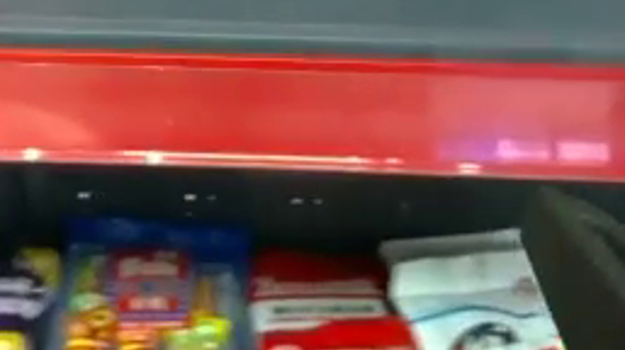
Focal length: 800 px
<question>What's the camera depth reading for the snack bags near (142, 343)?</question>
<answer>Somewhere near 0.621 meters.</answer>
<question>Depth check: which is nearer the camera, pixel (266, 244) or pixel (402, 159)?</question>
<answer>That would be pixel (402, 159).</answer>
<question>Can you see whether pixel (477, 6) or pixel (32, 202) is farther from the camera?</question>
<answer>Probably pixel (32, 202).</answer>
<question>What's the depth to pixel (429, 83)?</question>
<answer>Looks like 0.293 meters.</answer>
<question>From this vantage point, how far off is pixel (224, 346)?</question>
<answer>0.638 meters or so.</answer>
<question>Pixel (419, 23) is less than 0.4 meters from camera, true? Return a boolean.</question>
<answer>True</answer>
